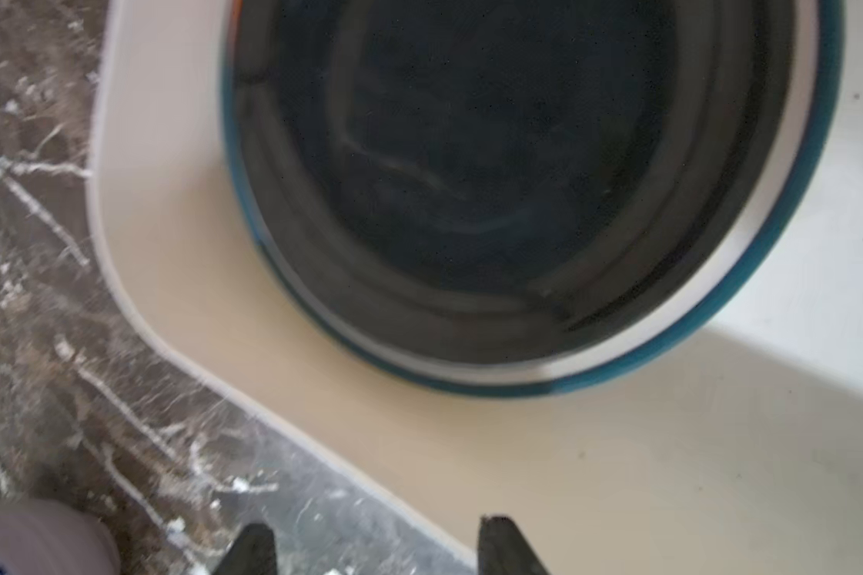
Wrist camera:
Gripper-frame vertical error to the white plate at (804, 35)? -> Up: 7.6 cm.
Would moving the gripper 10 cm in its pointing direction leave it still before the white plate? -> No.
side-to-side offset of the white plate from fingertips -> Right: 10.1 cm.
